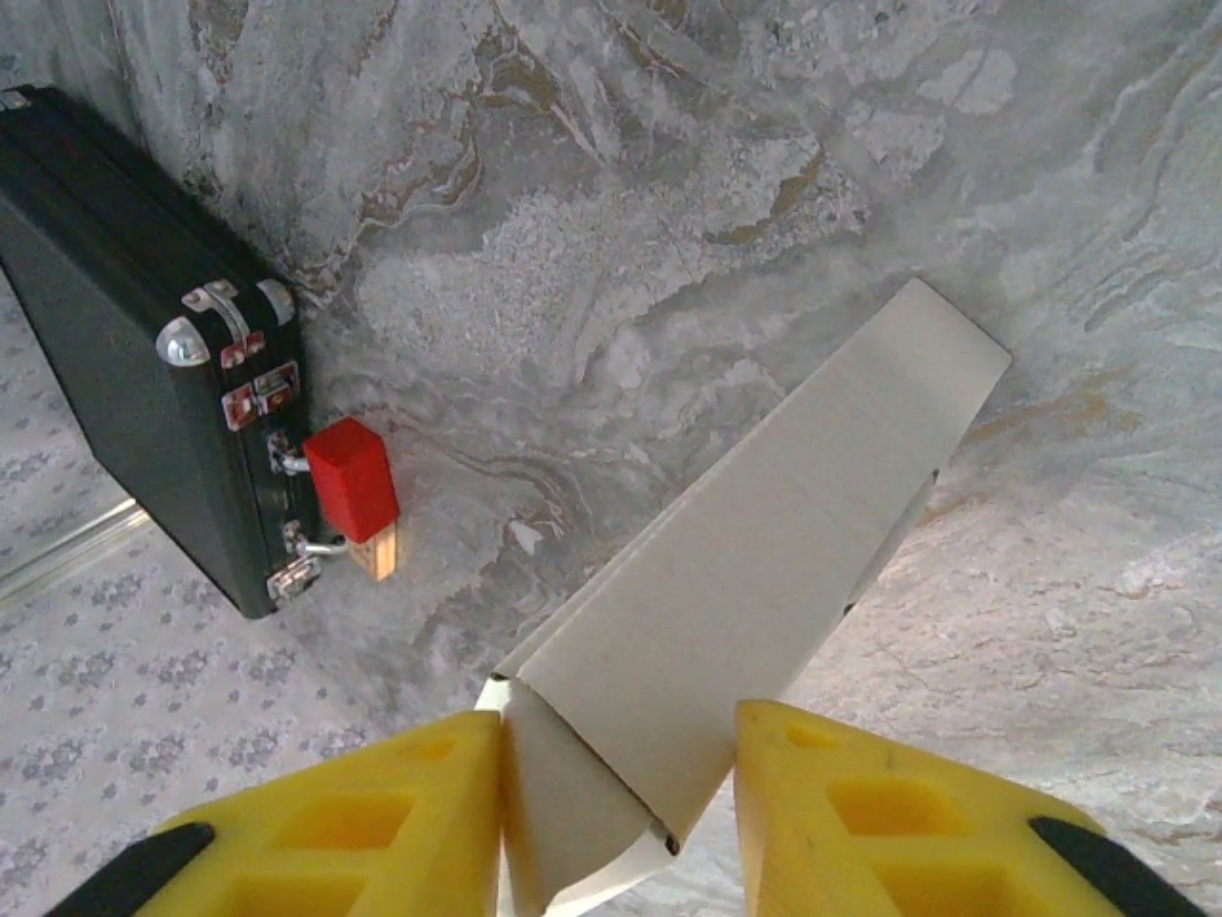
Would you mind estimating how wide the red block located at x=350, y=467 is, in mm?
Best guess: 39 mm.
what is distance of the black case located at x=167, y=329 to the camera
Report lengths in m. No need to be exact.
That's 0.32 m.
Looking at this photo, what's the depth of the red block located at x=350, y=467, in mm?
376 mm, roughly.
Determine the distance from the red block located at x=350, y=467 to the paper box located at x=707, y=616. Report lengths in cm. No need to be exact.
They're about 31 cm apart.
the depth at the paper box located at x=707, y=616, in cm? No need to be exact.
I'd estimate 11 cm.
